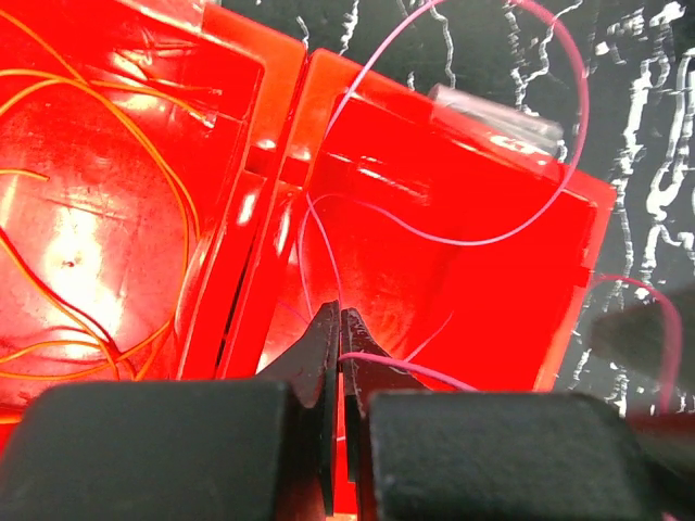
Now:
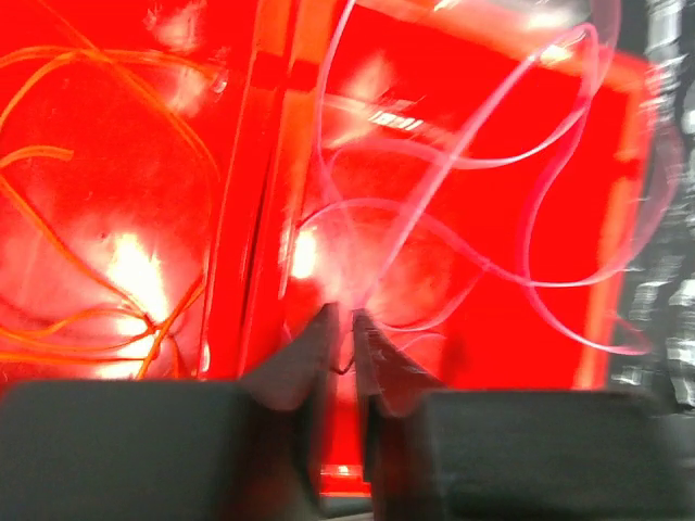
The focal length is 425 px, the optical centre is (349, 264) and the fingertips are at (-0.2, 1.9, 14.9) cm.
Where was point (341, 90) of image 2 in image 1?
[333, 148]
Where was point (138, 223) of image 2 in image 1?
[108, 253]
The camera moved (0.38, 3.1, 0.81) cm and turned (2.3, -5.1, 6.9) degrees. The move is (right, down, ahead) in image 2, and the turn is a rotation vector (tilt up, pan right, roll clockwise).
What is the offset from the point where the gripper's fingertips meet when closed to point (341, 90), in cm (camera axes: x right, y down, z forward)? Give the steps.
Same point in image 1: (333, 148)
Lens distortion: small
Without the rotation = (333, 148) rotated by (-2.3, 5.1, -6.9) degrees = (358, 167)
Disparity in y = 167 − 90 = 77 px
Pixels from centre = 167 − 264 = -97 px
Depth = (focal length × move down − pixels from centre × move ahead) / disparity = (425 × 3.1 − (-97) × 0.81) / 77 = (1317.5 − (-78.57)) / 77 = 1396.07 / 77 = 18.1 cm
Right of the camera = (x − centre x) × depth / focal length = (341 − 349) × 18.1 / 425 = -0.3 cm
Down from the camera = (y − centre y) × depth / focal length = (90 − 264) × 18.1 / 425 = -7.4 cm
Offset = (right, down, depth) − fingertips = (-0.3, -7.4, 18.1) − (-0.2, 1.9, 14.9) = (-0.1, -9.3, 3.2) cm
Between the fingers? no
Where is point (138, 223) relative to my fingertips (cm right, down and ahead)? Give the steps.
Same point in image 1: (108, 253)
Lens distortion: small
Without the rotation = (108, 253) rotated by (-2.3, 5.1, -6.9) degrees = (157, 296)
Disparity in y = 296 − 223 = 73 px
Pixels from centre = 296 − 264 = 32 px
Depth = (focal length × move down − pixels from centre × move ahead) / disparity = (425 × 3.1 − 32 × 0.81) / 73 = (1317.5 − 25.92) / 73 = 1291.58 / 73 = 17.7 cm
Right of the camera = (x − centre x) × depth / focal length = (138 − 349) × 17.7 / 425 = -8.8 cm
Down from the camera = (y − centre y) × depth / focal length = (223 − 264) × 17.7 / 425 = -1.7 cm
Offset = (right, down, depth) − fingertips = (-8.8, -1.7, 17.7) − (-0.2, 1.9, 14.9) = (-8.6, -3.6, 2.8) cm
Between the fingers? no
